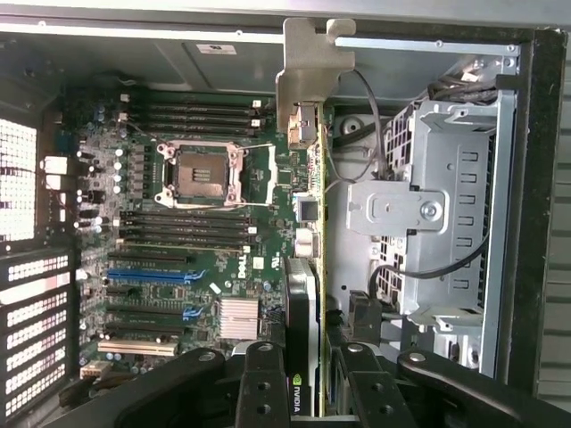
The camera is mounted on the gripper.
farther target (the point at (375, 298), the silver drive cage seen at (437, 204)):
The point at (375, 298)
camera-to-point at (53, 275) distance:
36.6cm
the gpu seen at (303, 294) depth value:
13.2cm
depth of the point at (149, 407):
7.9cm
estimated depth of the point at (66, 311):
38.8cm
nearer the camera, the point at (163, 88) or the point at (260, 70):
The point at (260, 70)
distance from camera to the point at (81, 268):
39.9cm
